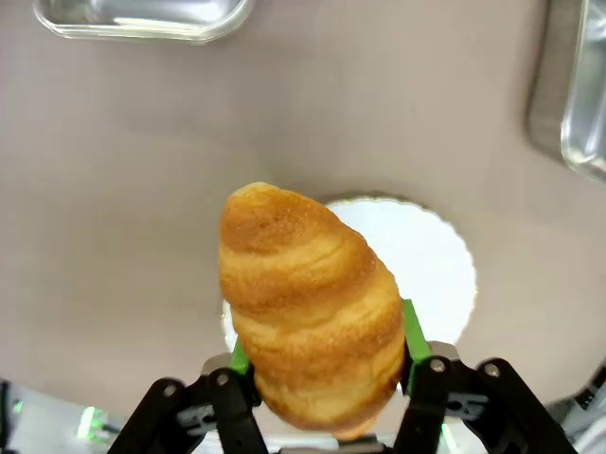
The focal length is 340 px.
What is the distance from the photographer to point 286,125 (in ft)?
0.727

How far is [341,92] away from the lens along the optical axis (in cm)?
21.6

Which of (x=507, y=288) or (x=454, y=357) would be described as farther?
(x=507, y=288)

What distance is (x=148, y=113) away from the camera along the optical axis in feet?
0.669

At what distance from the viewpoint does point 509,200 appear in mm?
270

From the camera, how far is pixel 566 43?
17.7cm

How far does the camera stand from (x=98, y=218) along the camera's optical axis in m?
0.229

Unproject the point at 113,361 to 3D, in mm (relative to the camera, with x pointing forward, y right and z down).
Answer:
(290, -189, 130)

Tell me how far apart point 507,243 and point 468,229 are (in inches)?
2.21

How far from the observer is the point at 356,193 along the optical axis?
0.817 ft

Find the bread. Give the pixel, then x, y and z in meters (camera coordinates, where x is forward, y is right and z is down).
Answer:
[308,303], at (0.092, 0.001, 0.019)

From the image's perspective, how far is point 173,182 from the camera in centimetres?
22.7

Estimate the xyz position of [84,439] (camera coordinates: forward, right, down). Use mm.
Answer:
(408, -358, 341)

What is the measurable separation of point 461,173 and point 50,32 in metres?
0.331

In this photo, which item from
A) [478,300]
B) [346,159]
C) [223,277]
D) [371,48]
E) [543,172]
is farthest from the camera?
[478,300]

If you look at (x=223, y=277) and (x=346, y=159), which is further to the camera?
(x=346, y=159)

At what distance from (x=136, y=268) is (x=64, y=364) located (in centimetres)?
17.2

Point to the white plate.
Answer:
[431, 256]

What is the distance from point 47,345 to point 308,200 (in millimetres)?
345
